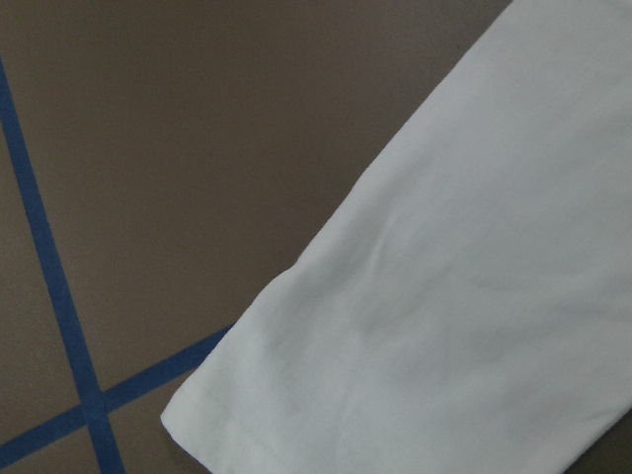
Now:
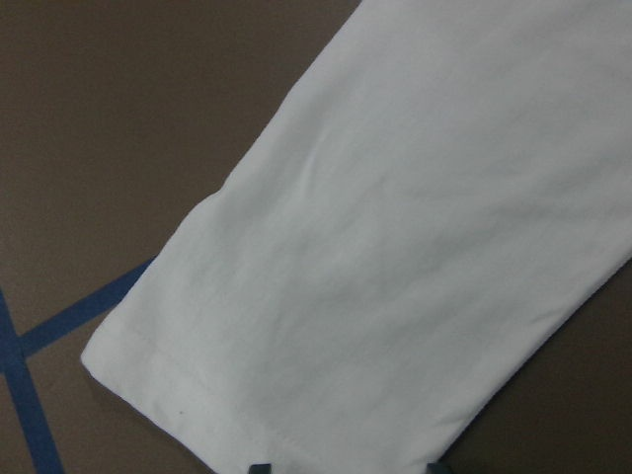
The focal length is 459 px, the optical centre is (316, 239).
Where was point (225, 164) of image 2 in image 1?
[299, 241]
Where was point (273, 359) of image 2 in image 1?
[340, 435]
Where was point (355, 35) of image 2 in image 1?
[424, 124]
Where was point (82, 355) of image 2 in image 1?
[162, 417]
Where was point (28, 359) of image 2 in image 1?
[110, 415]
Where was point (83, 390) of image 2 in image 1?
[161, 450]
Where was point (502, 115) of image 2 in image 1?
[563, 213]
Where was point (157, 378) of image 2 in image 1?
[231, 444]
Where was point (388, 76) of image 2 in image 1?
[455, 167]
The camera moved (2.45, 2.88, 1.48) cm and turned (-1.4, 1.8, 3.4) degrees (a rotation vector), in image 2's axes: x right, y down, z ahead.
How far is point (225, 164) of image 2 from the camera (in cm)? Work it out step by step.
Same point in image 1: (299, 241)
Lens distortion: small
Corrected for the turn = (299, 241) rotated by (1.4, -1.8, -3.4) degrees = (284, 231)
Shift in y = 231 - 164 = 67 px
Pixels from centre = 231 - 239 = -8 px
Depth = (focal length * move down - pixels from centre * move ahead) / shift = (459 * 2.88 - (-8) * 1.48) / 67 = (1321.92 - (-11.84)) / 67 = 1333.76 / 67 = 19.9 cm
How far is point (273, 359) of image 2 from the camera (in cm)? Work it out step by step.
Same point in image 1: (340, 435)
Lens distortion: small
Corrected for the turn = (340, 435) rotated by (1.4, -1.8, -3.4) degrees = (337, 420)
Shift in x = 337 - 273 = 64 px
Pixels from centre = 337 - 316 = 21 px
Depth = (focal length * move right - pixels from centre * move ahead) / shift = (459 * 2.45 - 21 * 1.48) / 64 = (1124.55 - 31.08) / 64 = 1093.47 / 64 = 17.1 cm
